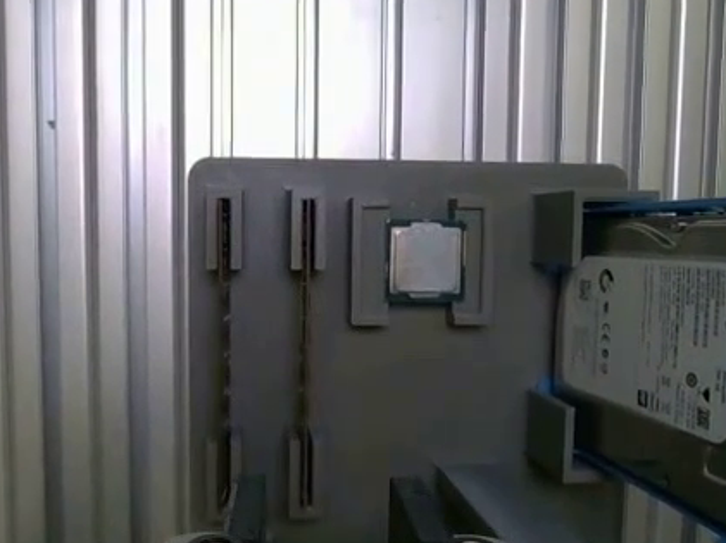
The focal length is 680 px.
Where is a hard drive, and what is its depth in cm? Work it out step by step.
Pixel: (695, 355)
Endpoints: (693, 216), (693, 511)
Span in pixels = 511 - 216 = 295 px
Real span ≈ 9.9 cm
Distance = focal length * real span / span in pixels = 680 * 9.9 / 295 = 22.8 cm
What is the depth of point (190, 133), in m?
0.310
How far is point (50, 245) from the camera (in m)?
0.309
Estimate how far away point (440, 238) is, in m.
0.303
